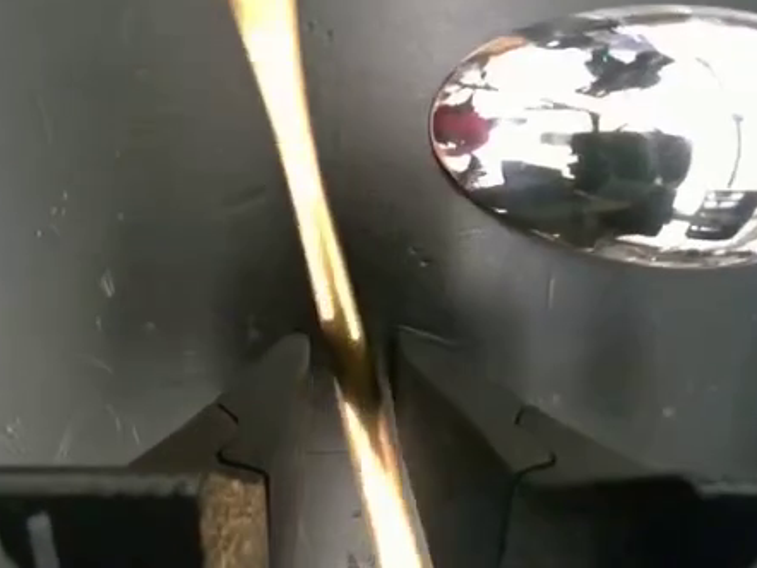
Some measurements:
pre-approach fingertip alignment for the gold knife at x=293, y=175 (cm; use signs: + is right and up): (-1.1, 3.5)
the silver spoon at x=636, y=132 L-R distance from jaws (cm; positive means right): 4.3
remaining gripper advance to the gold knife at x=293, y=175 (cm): 0.7
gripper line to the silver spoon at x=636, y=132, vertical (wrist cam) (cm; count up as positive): 4.4
